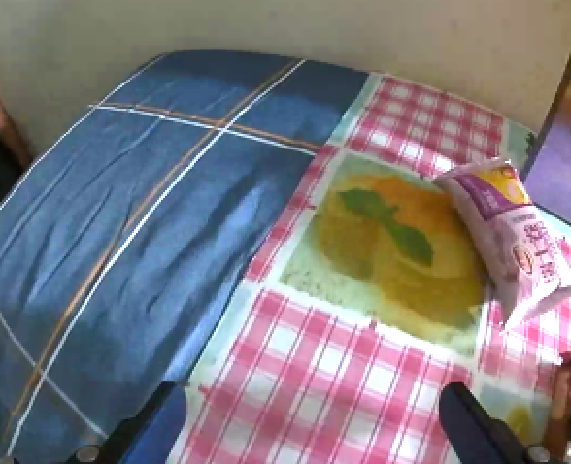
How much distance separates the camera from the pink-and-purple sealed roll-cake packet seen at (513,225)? 14.8 cm
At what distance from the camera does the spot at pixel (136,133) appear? 27.6 cm
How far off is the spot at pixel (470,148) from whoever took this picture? 24.0 cm
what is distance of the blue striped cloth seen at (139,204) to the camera 22.2 cm
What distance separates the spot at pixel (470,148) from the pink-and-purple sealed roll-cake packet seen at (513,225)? 11.7 cm
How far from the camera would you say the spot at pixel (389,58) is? 29.4 cm
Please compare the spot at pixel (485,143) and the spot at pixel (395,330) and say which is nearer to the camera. The spot at pixel (395,330)
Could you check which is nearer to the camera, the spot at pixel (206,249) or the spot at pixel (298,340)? The spot at pixel (298,340)
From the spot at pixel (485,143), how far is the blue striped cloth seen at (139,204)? 28.3 cm
